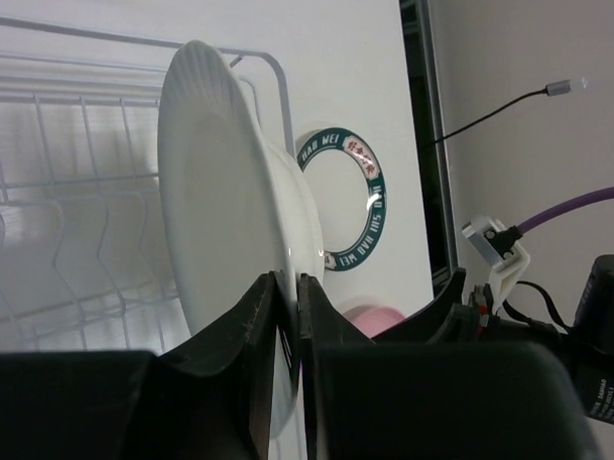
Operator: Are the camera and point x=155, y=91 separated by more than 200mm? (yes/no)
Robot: yes
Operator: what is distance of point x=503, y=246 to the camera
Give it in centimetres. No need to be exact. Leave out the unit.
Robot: 29
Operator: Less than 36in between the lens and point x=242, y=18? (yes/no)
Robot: yes
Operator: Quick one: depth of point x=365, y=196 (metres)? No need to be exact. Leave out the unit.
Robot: 0.54
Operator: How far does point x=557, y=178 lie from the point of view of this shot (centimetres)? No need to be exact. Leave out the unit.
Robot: 69
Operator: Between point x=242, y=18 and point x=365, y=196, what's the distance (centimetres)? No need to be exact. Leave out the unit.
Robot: 26
